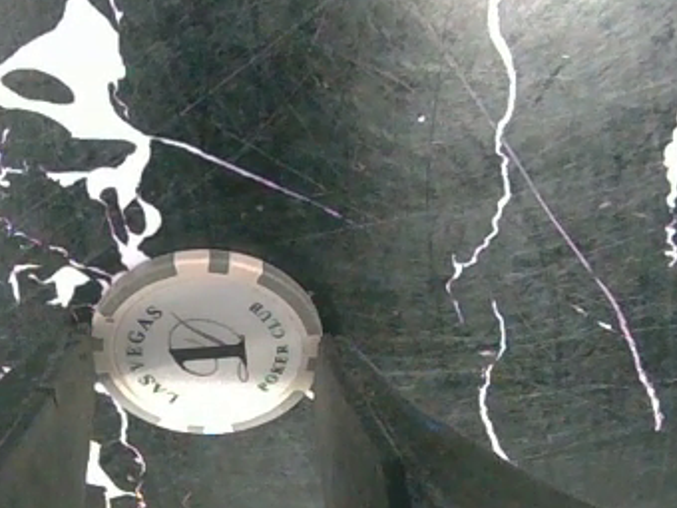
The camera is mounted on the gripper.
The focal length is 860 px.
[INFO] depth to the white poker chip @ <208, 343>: 14.3 centimetres
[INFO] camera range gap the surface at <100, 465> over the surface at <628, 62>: 3.9 centimetres
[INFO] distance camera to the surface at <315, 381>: 14.8 centimetres
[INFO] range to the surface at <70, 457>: 12.5 centimetres
